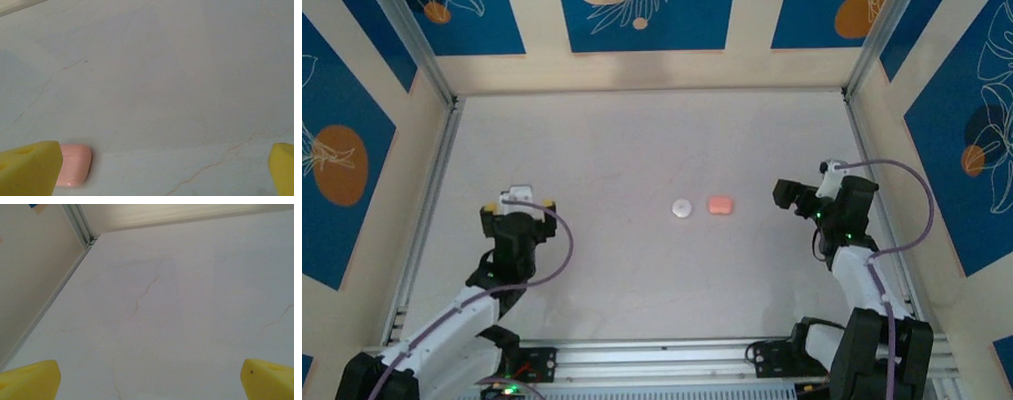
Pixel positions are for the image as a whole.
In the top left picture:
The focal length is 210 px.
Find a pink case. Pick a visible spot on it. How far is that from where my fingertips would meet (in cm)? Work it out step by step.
Where the fingertips would meet: at (165, 152), depth ≈ 9.4 cm
Pink case: at (74, 165), depth ≈ 22.2 cm
Ahead = object depth - fingertip depth = 22.2 - 9.4 = 12.8 cm
Right of the fingertips ≈ -9.5 cm
Down from the fingertips ≈ 6.1 cm
Straight-line distance = √(ahead² + right² + down²) = √(12.8² + (-9.5)² + 6.1²) = 17.1 cm
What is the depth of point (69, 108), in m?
0.29
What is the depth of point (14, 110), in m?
0.34
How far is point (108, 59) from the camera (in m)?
0.32
